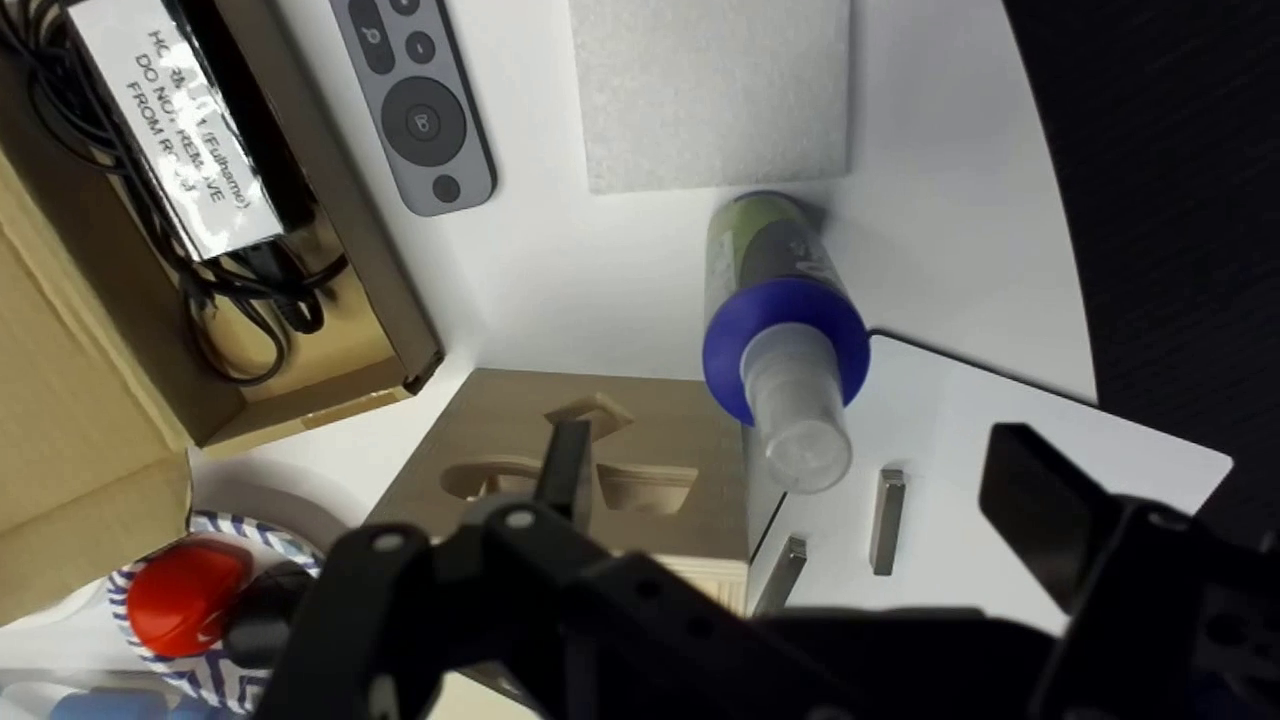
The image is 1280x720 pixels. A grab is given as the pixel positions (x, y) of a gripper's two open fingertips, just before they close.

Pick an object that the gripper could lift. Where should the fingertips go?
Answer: [[853, 521], [914, 523]]

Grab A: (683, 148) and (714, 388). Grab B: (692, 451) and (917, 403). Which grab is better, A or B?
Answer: B

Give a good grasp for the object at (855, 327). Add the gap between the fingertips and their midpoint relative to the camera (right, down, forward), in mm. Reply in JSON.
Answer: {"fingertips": [[706, 396], [877, 358]], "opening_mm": 47, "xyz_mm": [39, 4, 199]}

